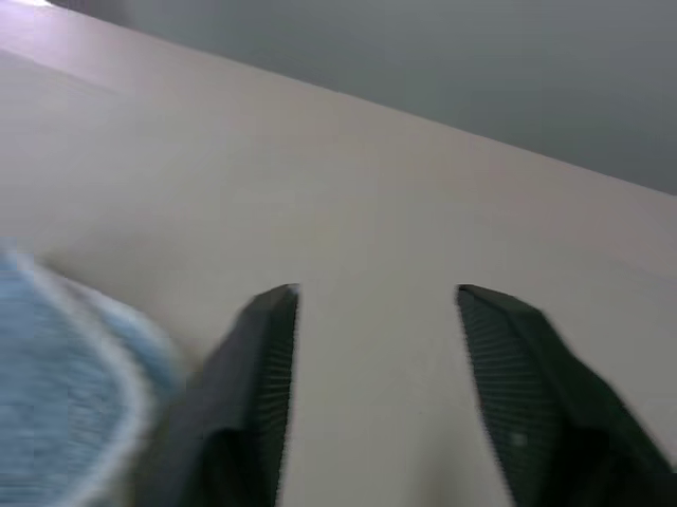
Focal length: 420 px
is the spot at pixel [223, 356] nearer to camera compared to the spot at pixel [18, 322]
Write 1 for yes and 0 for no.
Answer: 1
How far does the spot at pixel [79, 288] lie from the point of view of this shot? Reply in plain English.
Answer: That's 20.8 cm.
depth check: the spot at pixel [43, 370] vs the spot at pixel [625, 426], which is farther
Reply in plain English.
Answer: The spot at pixel [43, 370] is further.
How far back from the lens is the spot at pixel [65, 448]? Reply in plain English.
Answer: Depth: 15.4 cm.
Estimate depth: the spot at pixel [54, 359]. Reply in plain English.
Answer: Depth: 17.7 cm.
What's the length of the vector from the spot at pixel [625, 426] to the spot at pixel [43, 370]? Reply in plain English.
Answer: ~20.1 cm
